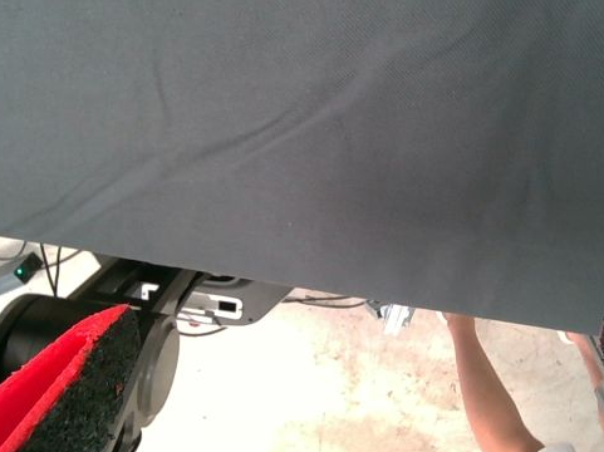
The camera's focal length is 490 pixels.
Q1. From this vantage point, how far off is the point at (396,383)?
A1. 1.607 m.

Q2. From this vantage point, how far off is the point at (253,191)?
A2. 0.223 m.

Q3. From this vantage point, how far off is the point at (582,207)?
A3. 0.210 m.

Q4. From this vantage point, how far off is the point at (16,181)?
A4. 0.231 m.

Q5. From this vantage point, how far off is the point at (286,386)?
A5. 1.660 m.

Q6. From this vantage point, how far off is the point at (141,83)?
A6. 0.199 m.

